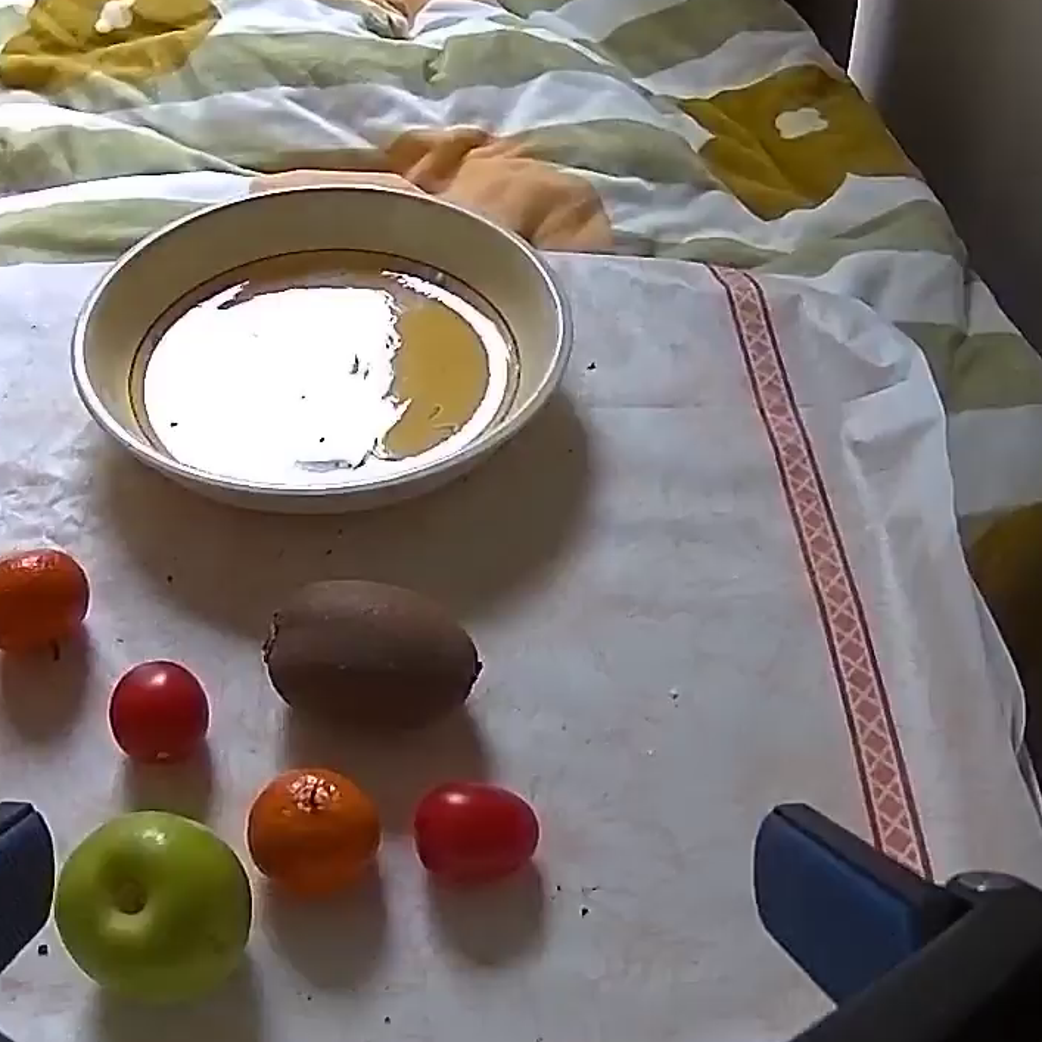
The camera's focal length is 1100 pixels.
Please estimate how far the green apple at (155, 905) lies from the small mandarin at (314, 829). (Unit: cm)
5.2 cm
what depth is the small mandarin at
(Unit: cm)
29.8 cm
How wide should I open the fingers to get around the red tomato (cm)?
3.6 cm
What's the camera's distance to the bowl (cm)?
45.1 cm
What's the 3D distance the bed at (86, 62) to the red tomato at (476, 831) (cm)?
97.2 cm
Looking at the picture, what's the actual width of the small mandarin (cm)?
3.8 cm
